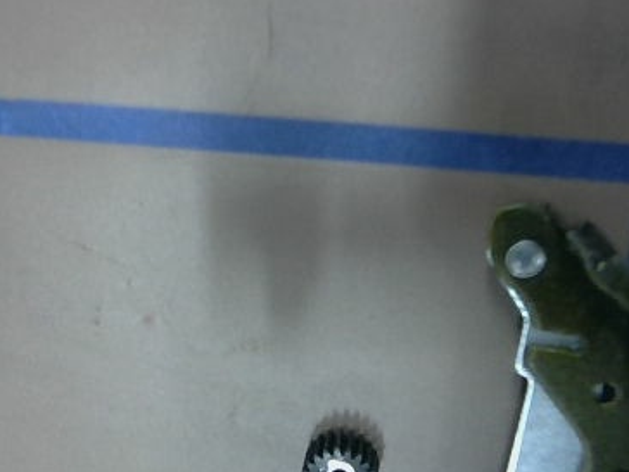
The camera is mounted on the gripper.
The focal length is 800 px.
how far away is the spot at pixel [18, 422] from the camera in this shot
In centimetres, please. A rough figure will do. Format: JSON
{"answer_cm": 24}

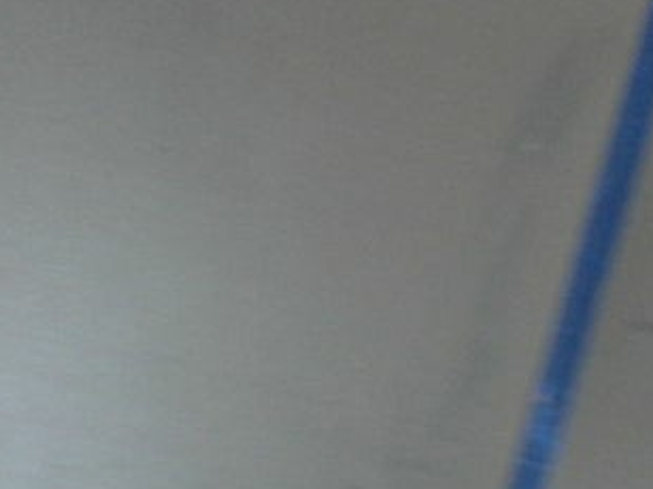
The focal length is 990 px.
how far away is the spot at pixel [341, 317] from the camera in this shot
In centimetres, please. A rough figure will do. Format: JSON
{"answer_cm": 27}

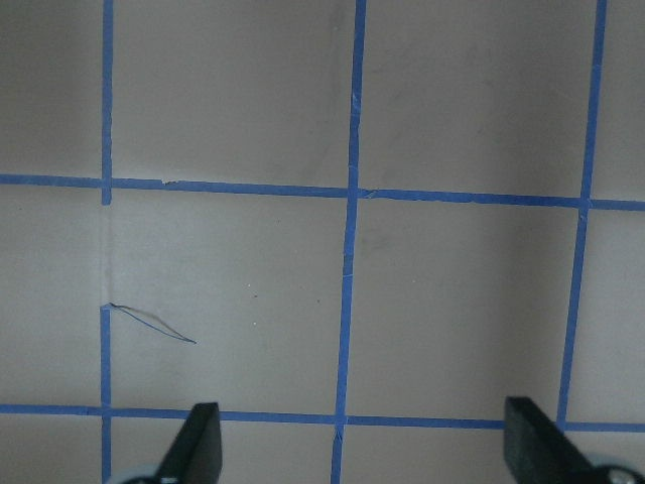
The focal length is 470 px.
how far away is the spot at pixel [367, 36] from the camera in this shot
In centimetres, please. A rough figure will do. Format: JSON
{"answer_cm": 46}

